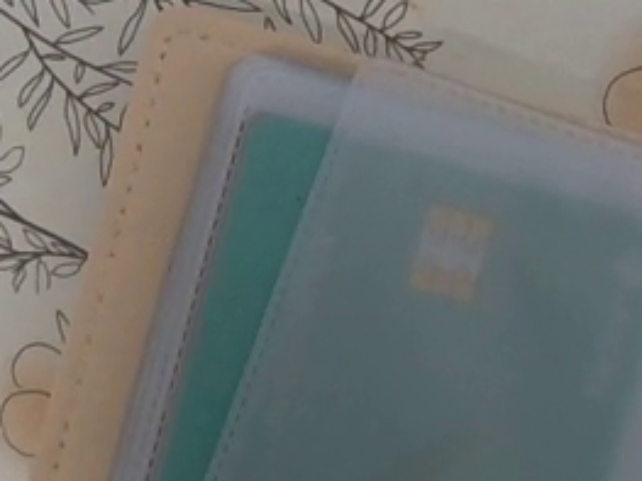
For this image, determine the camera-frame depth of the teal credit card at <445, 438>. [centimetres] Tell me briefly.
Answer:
That's 12.1cm.
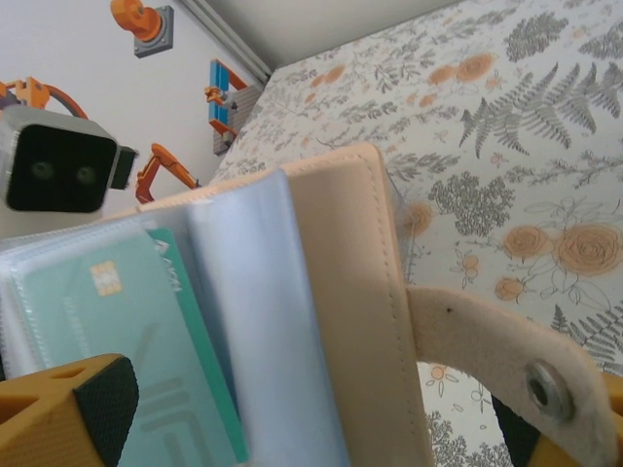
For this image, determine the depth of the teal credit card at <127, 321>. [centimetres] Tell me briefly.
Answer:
That's 12.8cm.
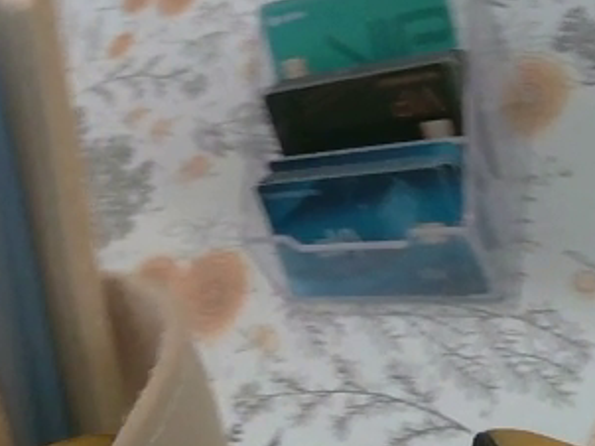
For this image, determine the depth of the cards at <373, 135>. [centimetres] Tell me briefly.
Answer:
That's 30.7cm.
